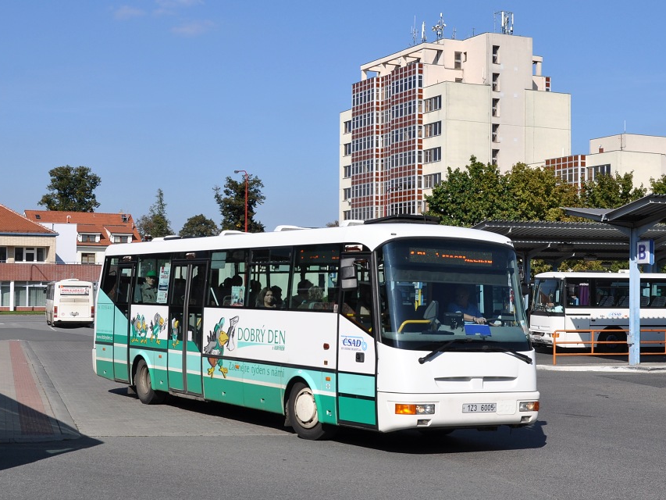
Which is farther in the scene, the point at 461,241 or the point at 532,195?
the point at 532,195

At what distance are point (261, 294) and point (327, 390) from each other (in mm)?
2273

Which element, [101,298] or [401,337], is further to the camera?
[101,298]

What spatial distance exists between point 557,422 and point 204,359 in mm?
5379

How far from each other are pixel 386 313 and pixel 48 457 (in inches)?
159

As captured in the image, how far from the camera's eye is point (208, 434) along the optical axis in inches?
510

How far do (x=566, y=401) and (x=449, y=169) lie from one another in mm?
46001

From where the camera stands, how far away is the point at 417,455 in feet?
37.3

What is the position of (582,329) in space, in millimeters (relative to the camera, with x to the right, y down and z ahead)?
(8889, 2820, 34760)

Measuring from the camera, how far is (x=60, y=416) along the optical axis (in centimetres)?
1432

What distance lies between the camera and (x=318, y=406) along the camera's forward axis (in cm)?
1205

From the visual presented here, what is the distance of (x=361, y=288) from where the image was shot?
1165 cm

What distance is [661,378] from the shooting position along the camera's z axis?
23.8 metres

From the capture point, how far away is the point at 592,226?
103ft

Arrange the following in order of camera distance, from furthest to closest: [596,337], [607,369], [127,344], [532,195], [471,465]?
[532,195] > [596,337] > [607,369] > [127,344] > [471,465]

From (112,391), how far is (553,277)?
2026cm

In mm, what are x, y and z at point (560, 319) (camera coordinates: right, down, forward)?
(8010, 2428, 34328)

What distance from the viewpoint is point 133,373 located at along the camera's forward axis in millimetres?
17037

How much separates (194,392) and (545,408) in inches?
235

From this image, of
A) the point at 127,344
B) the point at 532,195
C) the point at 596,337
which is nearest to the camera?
the point at 127,344

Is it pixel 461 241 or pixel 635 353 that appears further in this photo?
pixel 635 353

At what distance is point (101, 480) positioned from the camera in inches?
365

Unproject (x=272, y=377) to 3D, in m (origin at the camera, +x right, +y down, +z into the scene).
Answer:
(-0.81, 1.71, 13.10)
